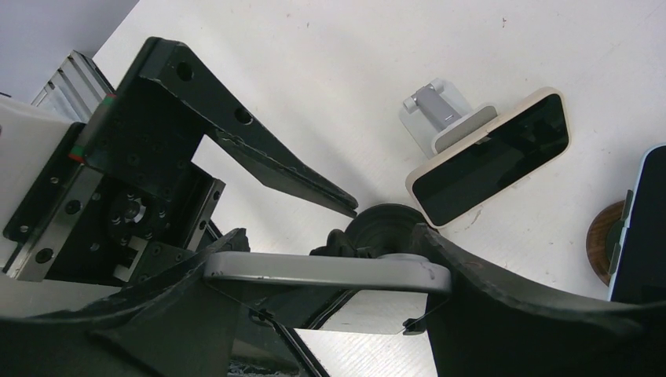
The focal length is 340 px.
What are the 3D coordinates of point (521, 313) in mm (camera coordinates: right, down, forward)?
(37, 24, 65)

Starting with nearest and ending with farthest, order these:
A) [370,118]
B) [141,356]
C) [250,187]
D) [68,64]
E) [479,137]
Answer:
[141,356]
[479,137]
[370,118]
[250,187]
[68,64]

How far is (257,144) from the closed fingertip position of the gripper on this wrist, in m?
0.059

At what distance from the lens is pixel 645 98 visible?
31.7 cm

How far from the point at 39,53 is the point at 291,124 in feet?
1.619

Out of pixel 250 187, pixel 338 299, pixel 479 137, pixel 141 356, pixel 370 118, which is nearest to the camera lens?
pixel 141 356

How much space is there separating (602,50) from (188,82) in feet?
1.289

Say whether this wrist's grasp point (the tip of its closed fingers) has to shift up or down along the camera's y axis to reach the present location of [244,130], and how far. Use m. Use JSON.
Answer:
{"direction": "up", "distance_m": 0.048}

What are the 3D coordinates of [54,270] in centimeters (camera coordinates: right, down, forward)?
(-11.1, 3.1, 13.3)

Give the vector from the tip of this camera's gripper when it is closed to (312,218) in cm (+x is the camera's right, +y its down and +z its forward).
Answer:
(-2.4, 1.4, 25.2)

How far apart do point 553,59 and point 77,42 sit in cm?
72.7

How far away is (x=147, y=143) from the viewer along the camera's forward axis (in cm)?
15.0

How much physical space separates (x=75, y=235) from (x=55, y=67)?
651mm

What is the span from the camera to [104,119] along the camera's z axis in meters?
0.132

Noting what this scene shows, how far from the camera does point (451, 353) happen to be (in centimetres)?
10.3

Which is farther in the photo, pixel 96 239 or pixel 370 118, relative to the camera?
pixel 370 118

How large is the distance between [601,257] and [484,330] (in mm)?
303

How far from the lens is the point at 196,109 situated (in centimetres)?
14.9

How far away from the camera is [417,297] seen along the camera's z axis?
102mm

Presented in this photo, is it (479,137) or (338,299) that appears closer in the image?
(338,299)

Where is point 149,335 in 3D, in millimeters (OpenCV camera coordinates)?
(-37, 29, 68)

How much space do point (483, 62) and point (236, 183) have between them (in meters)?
0.326

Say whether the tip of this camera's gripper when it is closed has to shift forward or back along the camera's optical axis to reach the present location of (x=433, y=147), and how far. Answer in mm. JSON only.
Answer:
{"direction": "forward", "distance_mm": 151}

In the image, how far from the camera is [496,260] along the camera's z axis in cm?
33.5

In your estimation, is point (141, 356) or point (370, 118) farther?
point (370, 118)

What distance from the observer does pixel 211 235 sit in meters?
0.446

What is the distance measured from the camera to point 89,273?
147mm
